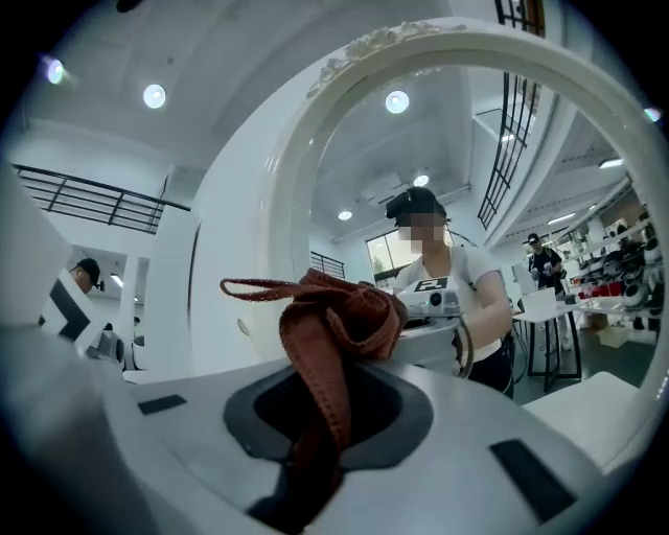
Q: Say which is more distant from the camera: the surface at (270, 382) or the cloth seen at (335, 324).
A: The cloth seen at (335, 324)
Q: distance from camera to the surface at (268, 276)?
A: Around 167 mm
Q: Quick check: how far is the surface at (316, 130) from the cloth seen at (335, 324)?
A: Around 269 mm
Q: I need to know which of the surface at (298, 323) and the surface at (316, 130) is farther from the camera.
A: The surface at (316, 130)
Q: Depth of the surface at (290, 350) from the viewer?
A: Around 76 mm
